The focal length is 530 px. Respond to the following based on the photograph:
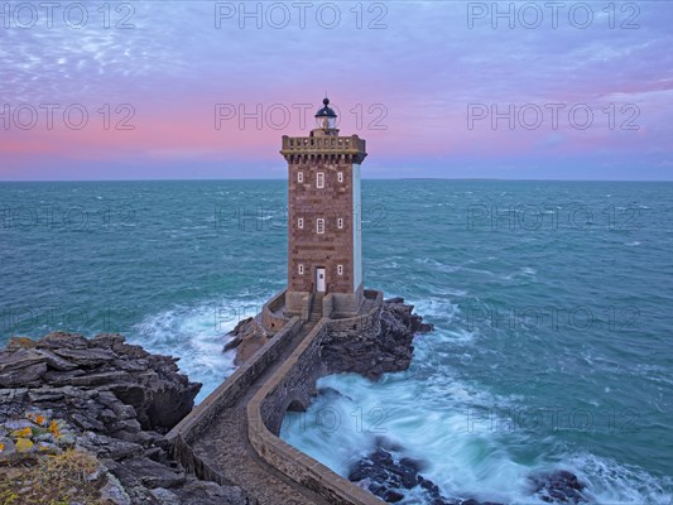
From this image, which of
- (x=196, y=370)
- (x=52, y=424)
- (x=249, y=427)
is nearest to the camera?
(x=52, y=424)

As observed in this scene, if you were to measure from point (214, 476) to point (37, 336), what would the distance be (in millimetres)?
25765

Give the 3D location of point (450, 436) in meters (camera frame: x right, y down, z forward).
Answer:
(5.01, 8.10, 23.25)

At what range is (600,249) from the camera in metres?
71.7

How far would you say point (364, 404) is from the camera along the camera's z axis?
2579 centimetres

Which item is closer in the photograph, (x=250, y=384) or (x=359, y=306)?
(x=250, y=384)

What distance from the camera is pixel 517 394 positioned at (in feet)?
91.6

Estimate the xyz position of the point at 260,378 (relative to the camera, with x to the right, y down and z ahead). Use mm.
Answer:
(-3141, 5213, 21917)

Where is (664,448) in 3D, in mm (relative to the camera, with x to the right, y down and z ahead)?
(14406, 8617, 23119)

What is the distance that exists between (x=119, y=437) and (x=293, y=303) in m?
16.5

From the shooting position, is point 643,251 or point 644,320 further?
point 643,251

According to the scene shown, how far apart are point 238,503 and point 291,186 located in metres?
18.8

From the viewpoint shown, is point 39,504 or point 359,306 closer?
point 39,504

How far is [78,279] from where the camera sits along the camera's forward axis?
5122 cm

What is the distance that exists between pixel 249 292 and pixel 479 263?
28920mm

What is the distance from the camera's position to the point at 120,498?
9412 mm

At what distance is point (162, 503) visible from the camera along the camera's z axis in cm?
1014

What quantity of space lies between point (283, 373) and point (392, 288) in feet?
90.4

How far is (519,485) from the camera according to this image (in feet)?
65.7

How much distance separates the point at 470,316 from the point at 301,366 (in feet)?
69.0

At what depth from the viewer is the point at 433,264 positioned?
6037 centimetres

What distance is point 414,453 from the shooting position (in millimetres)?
21894

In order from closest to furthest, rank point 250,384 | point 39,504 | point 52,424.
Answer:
point 39,504
point 52,424
point 250,384
